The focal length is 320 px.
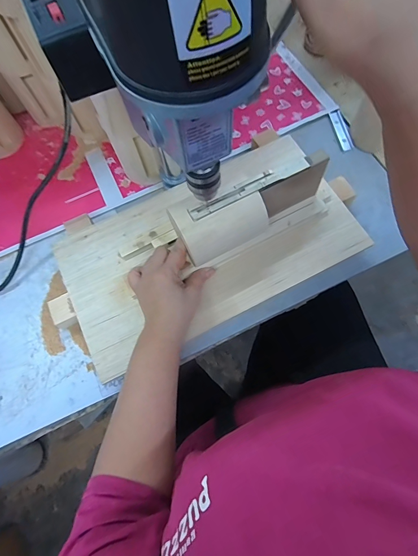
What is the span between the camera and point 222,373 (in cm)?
106.9

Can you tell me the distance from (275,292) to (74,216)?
322mm

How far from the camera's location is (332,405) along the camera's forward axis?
0.761 feet

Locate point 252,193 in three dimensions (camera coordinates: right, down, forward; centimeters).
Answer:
(4.8, -9.4, 35.6)

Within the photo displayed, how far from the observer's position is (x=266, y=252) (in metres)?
0.422

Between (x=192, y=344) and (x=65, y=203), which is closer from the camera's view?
(x=192, y=344)

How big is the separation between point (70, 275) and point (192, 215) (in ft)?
0.648

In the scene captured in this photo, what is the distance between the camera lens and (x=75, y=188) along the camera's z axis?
51.9 centimetres

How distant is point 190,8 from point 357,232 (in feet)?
1.187

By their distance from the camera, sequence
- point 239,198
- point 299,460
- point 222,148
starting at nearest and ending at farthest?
point 299,460, point 222,148, point 239,198

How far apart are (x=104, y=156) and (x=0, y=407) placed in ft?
1.317

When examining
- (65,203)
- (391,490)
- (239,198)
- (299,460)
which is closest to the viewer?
(391,490)

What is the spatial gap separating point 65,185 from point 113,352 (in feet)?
0.961

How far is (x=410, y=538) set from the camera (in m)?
0.142

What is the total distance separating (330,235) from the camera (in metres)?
0.431

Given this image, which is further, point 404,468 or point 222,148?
point 222,148

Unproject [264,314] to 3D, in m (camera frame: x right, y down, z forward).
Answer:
(0.076, 0.049, 0.436)

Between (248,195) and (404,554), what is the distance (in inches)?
11.98

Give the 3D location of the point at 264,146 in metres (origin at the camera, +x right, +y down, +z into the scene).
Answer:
(0.085, -0.203, 0.493)

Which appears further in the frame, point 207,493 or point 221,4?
point 207,493

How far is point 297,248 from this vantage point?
424 mm

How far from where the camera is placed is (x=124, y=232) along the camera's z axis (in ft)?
1.476

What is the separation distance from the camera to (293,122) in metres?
0.531
